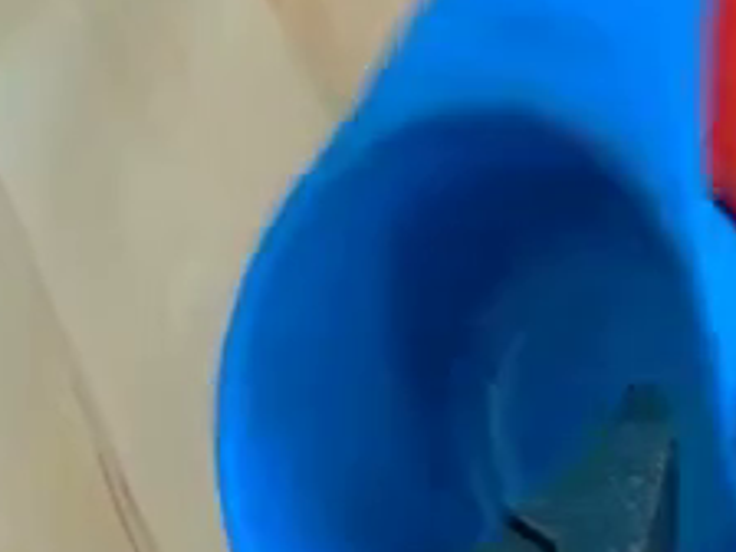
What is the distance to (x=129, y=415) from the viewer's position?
0.850 feet

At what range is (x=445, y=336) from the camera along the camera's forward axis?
0.135 m

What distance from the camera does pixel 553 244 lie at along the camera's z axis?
129 millimetres

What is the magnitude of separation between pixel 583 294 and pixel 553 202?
0.044 feet

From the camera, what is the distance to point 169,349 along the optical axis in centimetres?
25.3

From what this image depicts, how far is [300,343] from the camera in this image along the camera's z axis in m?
0.129

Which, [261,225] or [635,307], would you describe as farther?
[261,225]

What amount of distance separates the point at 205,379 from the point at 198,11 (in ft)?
0.271

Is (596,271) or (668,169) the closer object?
(668,169)

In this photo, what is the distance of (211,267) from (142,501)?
0.054 metres

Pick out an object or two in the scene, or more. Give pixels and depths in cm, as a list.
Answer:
- blue measuring cup [481, 372]: 13.7 cm

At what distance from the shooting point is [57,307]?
0.275m

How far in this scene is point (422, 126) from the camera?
0.390 feet

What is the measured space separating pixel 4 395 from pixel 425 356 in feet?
0.575

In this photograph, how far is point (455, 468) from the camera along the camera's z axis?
0.135 m

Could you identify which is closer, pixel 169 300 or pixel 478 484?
pixel 478 484

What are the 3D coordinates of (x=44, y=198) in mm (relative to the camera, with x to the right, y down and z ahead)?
(-75, -19, 280)

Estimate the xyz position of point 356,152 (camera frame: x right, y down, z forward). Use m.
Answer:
(-0.001, -0.014, 0.122)
